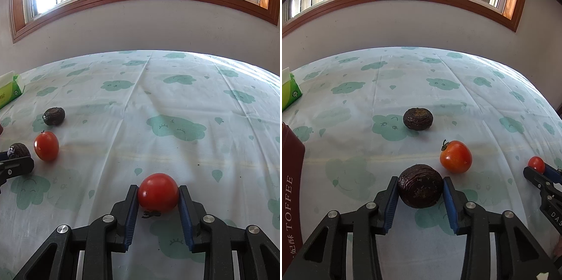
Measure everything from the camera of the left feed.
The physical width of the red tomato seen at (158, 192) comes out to 1.2 inches.
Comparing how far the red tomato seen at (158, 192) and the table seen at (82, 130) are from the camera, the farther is the table.
